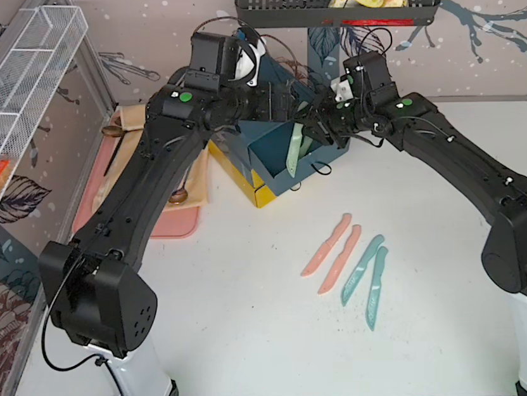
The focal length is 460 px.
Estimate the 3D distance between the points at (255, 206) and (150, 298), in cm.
51.1
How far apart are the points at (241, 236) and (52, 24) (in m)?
0.585
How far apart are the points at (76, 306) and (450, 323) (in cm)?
65.7
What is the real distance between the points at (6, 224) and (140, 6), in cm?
54.6
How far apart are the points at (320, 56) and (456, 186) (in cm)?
65.3
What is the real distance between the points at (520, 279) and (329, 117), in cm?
39.0
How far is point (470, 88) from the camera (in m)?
1.265
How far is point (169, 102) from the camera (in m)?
0.574
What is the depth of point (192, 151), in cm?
56.4
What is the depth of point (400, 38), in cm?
116.4
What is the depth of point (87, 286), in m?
0.500
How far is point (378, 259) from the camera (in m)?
0.939
